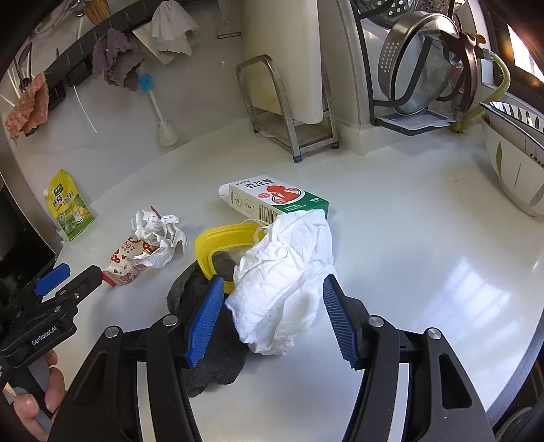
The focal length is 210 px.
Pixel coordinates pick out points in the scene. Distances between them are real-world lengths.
As the crow flies, the spot at pixel <400, 172> to the spot at pixel <385, 270> is 15.7 cm.
As the crow flies, the spot at pixel <247, 219> to the spot at pixel <365, 90> is 24.0 cm.
As the crow flies, the spot at pixel <419, 234> to the spot at pixel <319, 125> is 22.9 cm.
The estimated depth of the spot at pixel <385, 270> from the camera is 15.0 cm.
The depth of the spot at pixel <185, 353> is 6.1 cm.
Seen from the camera, the spot at pixel <400, 172> lies at a depth of 23.1 cm.
Measured from the camera, the spot at pixel <319, 125> is 30.0 cm away.
